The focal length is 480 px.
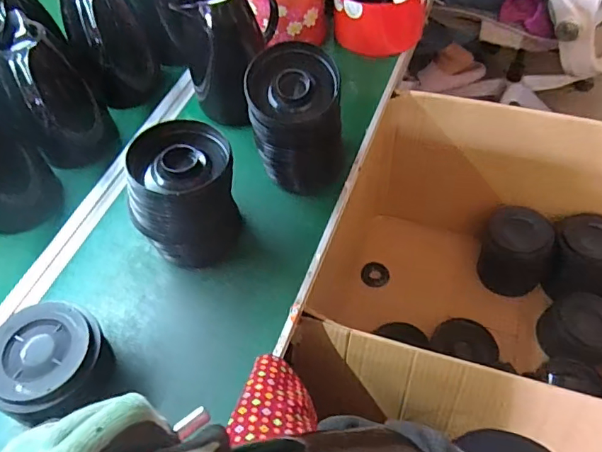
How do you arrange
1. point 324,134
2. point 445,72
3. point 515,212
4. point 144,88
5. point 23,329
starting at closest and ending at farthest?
1. point 23,329
2. point 324,134
3. point 144,88
4. point 515,212
5. point 445,72

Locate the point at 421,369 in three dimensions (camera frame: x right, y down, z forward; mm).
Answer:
(152, 182, 611)

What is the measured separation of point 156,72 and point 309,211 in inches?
16.53

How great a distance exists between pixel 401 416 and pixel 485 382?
0.13 m

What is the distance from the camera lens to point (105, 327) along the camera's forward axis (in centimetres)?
60.7

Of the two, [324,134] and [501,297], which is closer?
[324,134]

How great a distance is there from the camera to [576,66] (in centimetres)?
134.3

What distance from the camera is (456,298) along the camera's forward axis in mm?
1034

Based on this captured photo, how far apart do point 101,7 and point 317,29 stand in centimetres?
38.3

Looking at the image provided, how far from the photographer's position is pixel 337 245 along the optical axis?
1119 mm

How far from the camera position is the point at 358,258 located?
109.5cm

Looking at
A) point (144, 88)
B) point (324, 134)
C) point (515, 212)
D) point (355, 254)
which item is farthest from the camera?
point (355, 254)

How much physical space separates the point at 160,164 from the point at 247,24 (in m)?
0.30

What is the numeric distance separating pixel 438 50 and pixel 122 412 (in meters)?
1.84

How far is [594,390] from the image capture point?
0.86 meters

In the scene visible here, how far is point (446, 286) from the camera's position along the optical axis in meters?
1.05

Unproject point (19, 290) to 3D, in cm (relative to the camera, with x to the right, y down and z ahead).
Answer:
(-38.1, 8.8, 65.3)

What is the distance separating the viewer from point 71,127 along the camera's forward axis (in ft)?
2.51

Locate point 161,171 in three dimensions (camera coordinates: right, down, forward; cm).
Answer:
(-16.8, -6.6, 58.3)

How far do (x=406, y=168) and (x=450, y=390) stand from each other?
53.3 centimetres

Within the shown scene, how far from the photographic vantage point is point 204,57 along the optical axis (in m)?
0.75

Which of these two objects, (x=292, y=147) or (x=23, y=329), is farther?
(x=292, y=147)
